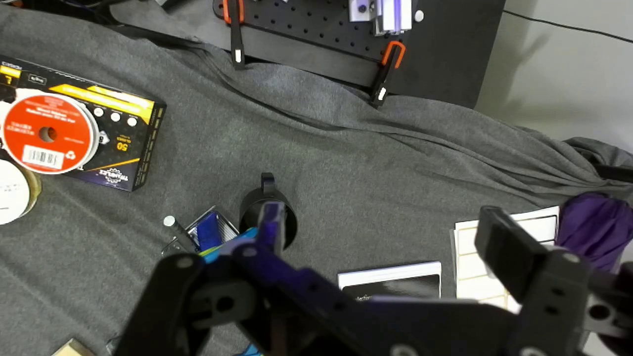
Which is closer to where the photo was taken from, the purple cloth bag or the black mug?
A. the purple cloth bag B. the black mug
B. the black mug
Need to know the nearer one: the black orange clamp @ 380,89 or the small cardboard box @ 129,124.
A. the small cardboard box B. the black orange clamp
A. the small cardboard box
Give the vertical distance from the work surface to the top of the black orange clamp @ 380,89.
2.1 centimetres.
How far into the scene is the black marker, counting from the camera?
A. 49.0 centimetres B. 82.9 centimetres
A. 49.0 centimetres
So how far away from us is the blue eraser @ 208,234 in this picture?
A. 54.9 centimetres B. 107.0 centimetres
A. 54.9 centimetres
